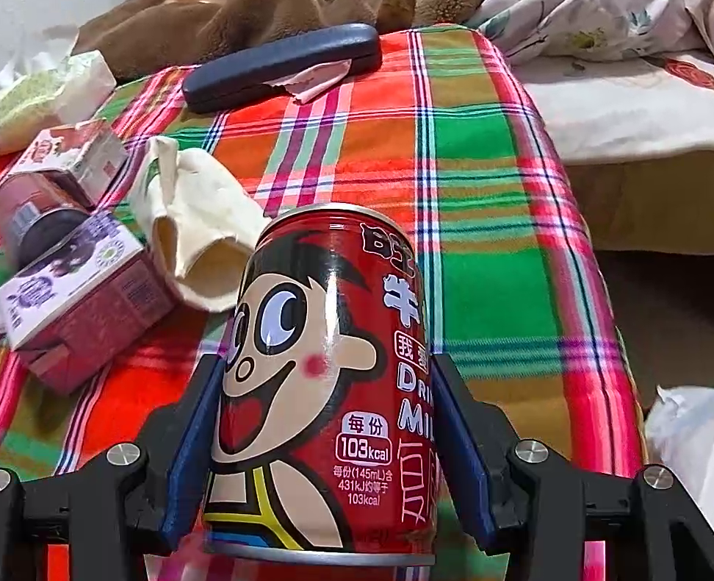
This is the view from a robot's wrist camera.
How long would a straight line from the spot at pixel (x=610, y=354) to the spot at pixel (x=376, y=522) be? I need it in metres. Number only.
0.115
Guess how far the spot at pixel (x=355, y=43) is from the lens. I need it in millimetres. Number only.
281
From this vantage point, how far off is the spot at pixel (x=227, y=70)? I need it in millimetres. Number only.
283
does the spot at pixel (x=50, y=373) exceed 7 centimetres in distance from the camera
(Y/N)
Y.
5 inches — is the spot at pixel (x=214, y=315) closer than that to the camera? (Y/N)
N.
